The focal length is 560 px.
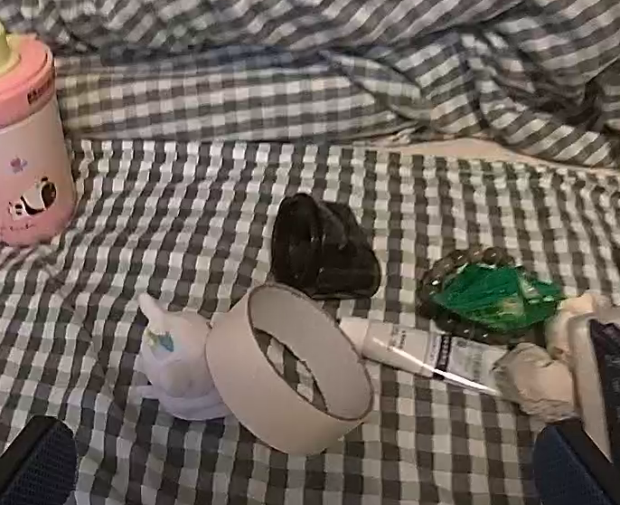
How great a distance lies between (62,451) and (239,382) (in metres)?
0.13

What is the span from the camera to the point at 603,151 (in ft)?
1.41

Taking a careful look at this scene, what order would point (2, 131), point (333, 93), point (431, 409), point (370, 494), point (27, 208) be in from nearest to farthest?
1. point (370, 494)
2. point (431, 409)
3. point (2, 131)
4. point (27, 208)
5. point (333, 93)

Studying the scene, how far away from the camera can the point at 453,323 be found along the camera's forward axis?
0.32 meters

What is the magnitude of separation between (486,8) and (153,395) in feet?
1.13

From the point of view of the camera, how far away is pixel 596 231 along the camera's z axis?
14.85 inches

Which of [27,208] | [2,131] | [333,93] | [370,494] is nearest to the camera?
[370,494]

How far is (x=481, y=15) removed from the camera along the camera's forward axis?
37.6 centimetres

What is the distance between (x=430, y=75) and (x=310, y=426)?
305mm

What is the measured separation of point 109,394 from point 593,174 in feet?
1.30

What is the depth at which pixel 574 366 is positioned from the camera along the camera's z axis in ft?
0.87

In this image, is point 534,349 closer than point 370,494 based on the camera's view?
No

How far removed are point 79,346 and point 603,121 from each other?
435mm

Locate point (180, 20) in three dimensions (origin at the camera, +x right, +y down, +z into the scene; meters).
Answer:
(-0.093, -0.168, 0.372)

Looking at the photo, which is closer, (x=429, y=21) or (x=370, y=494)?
(x=370, y=494)

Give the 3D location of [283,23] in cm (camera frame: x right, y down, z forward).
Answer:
(-1.9, -16.5, 38.0)

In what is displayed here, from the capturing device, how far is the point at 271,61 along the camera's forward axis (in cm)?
40.8

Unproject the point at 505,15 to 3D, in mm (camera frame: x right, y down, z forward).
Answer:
(155, -188, 396)

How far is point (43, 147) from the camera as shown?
341mm

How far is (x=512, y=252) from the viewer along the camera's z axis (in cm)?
36.9

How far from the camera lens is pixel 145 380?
294 mm

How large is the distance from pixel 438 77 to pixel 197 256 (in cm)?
23.8

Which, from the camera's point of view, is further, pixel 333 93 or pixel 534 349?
pixel 333 93
